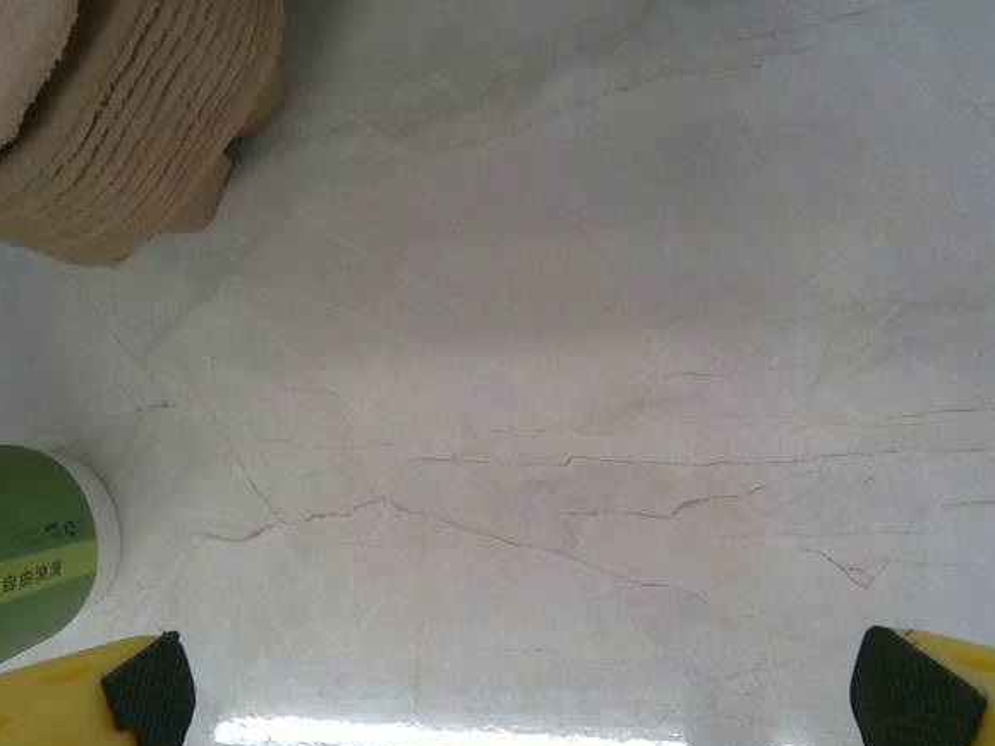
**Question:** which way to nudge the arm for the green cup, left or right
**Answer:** Left

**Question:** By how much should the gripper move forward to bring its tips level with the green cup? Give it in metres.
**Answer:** 0.095 meters

